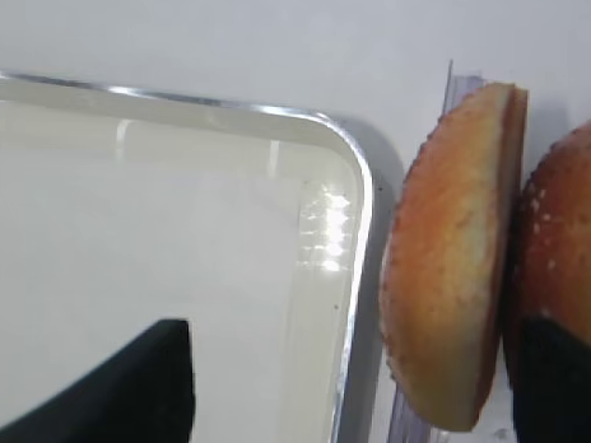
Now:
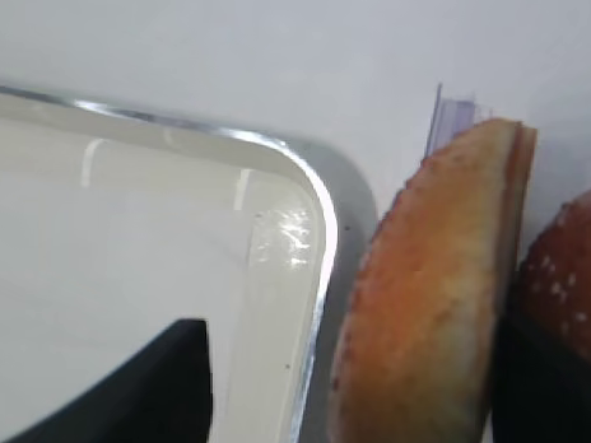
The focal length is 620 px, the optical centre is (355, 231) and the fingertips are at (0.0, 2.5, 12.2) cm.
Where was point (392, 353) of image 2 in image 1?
[426, 254]
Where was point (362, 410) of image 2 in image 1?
[406, 297]
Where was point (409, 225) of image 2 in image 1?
[432, 165]
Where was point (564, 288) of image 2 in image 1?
[538, 200]
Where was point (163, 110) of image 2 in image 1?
[205, 93]
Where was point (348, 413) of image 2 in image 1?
[396, 302]
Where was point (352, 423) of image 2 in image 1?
[399, 309]
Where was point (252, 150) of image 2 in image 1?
[299, 124]
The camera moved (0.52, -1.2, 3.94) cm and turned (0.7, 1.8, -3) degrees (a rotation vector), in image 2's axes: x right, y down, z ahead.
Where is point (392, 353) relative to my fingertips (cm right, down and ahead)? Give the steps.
In image 1: (426, 254)
Lens distortion: small
Corrected for the turn = (426, 254) rotated by (-0.7, -1.8, 3) degrees = (405, 265)
Shift in y = 265 - 353 = -88 px
Pixels from centre = 265 - 231 = 34 px
Depth = (focal length * move down - pixels from centre * move ahead) / shift = (620 * (-1.2) - 34 * 3.94) / (-88) = (-744 - 133.96) / (-88) = -877.96 / (-88) = 10.0 cm
Right of the camera = (x - centre x) * depth / focal length = (392 - 355) * 10.0 / 620 = 0.6 cm
Down from the camera = (y - centre y) * depth / focal length = (353 - 231) * 10.0 / 620 = 2.0 cm
Offset = (right, down, depth) - fingertips = (0.6, 2.0, 10.0) - (0.0, 2.5, 12.2) = (0.6, -0.5, -2.2) cm
Between the fingers? maybe
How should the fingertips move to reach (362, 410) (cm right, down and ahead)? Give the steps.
In image 1: (406, 297)
Lens distortion: small
Corrected for the turn = (406, 297) rotated by (-0.7, -1.8, 3) degrees = (383, 307)
Shift in y = 307 - 410 = -103 px
Pixels from centre = 307 - 231 = 76 px
Depth = (focal length * move down - pixels from centre * move ahead) / shift = (620 * (-1.2) - 76 * 3.94) / (-103) = (-744 - 299.44) / (-103) = -1043.44 / (-103) = 10.1 cm
Right of the camera = (x - centre x) * depth / focal length = (362 - 355) * 10.1 / 620 = 0.1 cm
Down from the camera = (y - centre y) * depth / focal length = (410 - 231) * 10.1 / 620 = 2.9 cm
Offset = (right, down, depth) - fingertips = (0.1, 2.9, 10.1) - (0.0, 2.5, 12.2) = (0.1, 0.4, -2.1) cm
Between the fingers? yes
